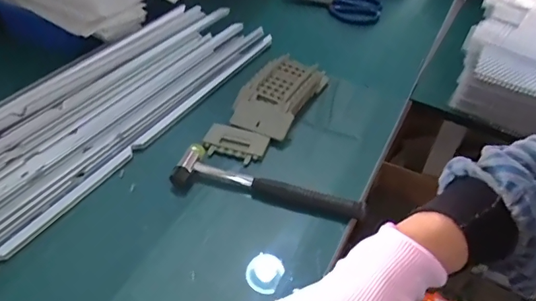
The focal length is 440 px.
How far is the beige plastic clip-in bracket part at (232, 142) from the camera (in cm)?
60.2
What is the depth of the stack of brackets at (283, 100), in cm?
65.9
